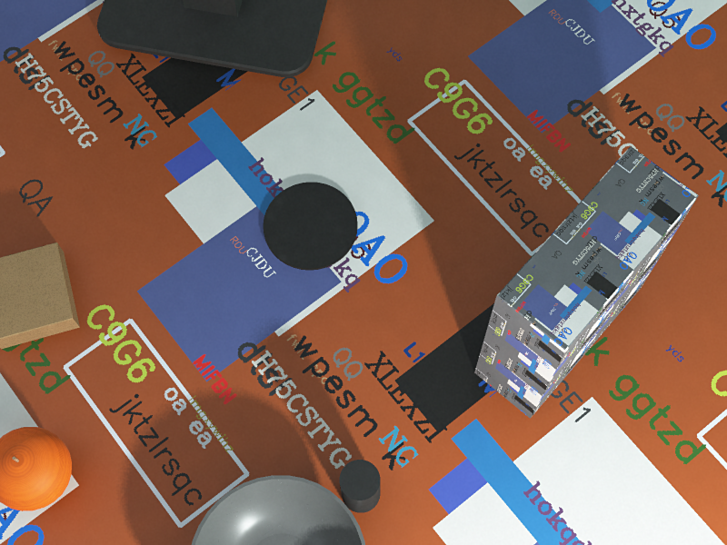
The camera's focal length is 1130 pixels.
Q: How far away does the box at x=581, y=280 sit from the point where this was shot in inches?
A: 32.2 in.
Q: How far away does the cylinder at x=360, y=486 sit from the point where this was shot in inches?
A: 35.7 in.
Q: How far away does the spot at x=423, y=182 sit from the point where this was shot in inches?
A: 42.2 in.
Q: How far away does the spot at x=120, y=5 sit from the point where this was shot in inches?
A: 44.7 in.
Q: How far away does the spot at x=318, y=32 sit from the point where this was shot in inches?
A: 44.4 in.
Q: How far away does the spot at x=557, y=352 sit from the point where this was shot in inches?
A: 32.1 in.
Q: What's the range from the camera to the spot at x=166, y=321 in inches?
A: 40.4 in.
